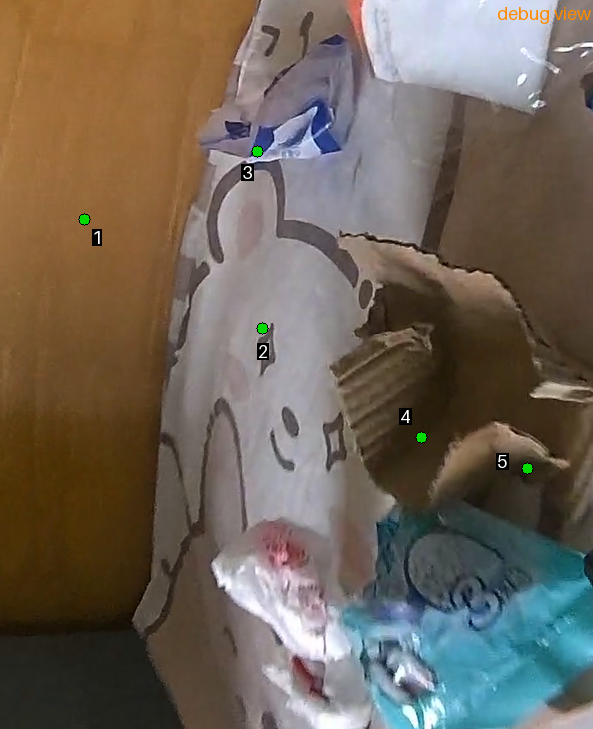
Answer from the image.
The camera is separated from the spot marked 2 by 43.1 centimetres.
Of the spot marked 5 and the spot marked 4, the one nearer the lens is the spot marked 5.
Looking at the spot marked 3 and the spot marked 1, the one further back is the spot marked 1.
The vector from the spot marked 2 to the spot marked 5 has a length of 25.6 centimetres.
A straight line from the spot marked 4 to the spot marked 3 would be 17.8 centimetres long.
